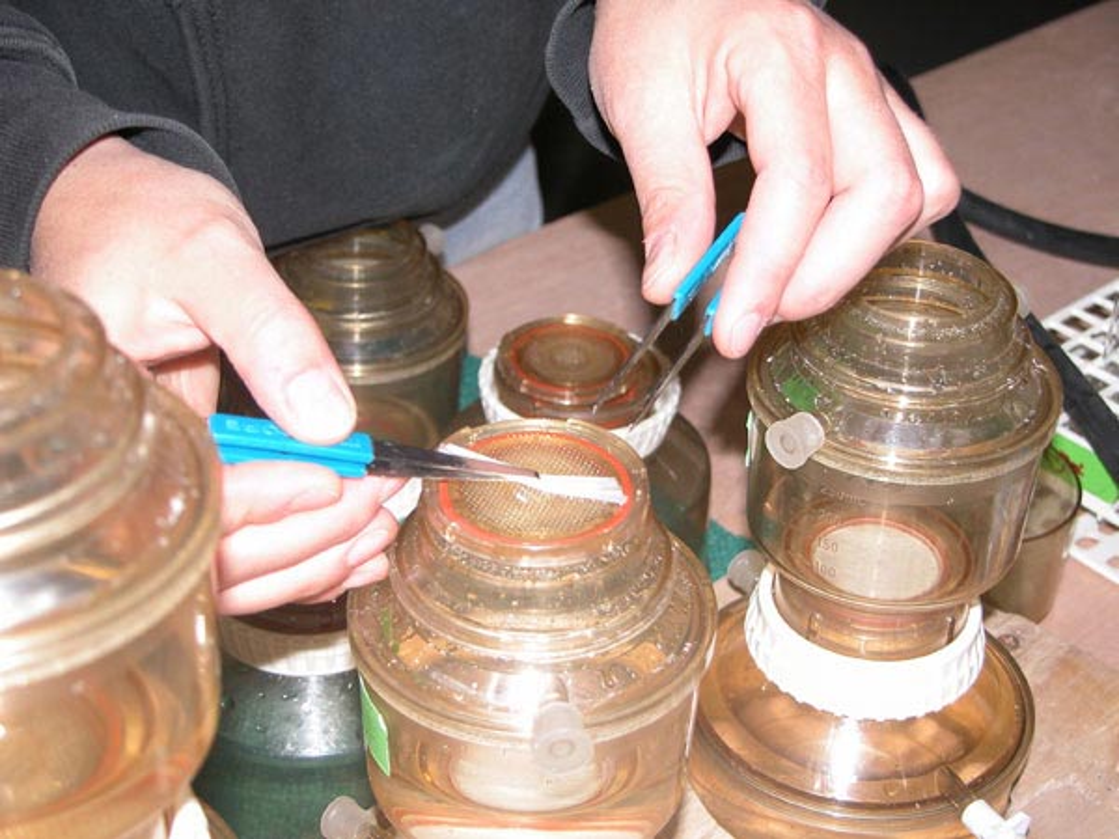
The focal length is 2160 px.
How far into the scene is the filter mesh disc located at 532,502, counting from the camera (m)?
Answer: 0.555
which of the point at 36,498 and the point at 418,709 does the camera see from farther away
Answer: point at 418,709
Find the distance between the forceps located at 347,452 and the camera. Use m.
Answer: 0.562
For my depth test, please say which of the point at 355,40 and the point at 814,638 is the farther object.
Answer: point at 355,40
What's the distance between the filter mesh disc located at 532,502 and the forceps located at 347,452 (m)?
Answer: 0.050
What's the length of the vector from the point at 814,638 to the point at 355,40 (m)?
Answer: 0.310
